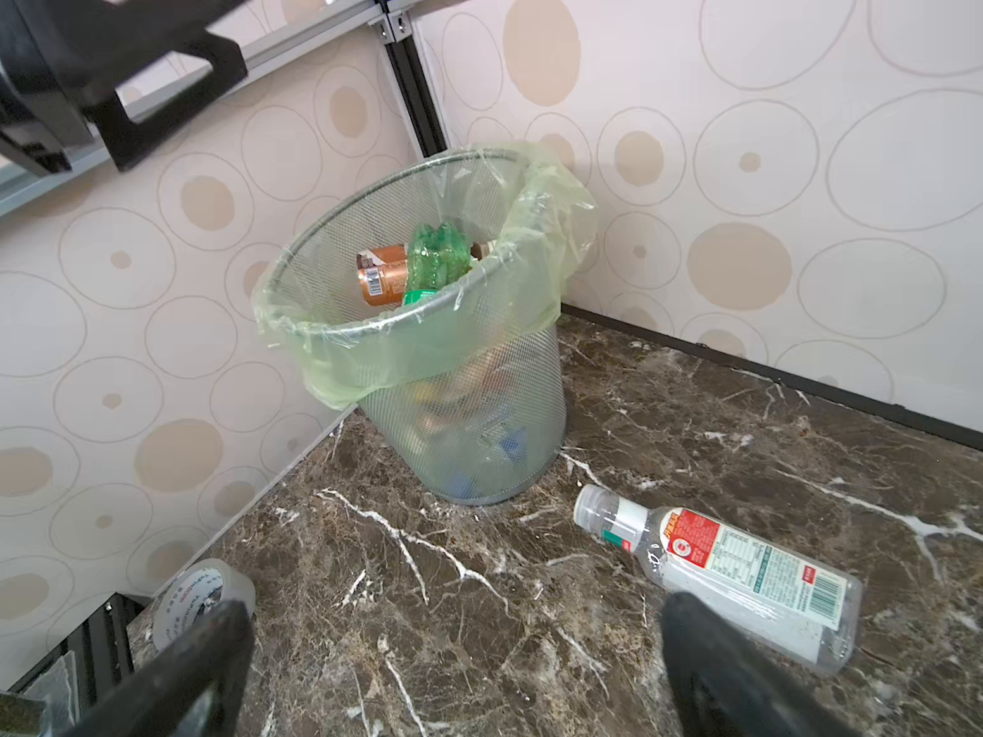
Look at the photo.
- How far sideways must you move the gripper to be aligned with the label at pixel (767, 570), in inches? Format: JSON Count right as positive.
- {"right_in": 9.1}
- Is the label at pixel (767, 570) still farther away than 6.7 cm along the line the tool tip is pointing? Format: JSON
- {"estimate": true}
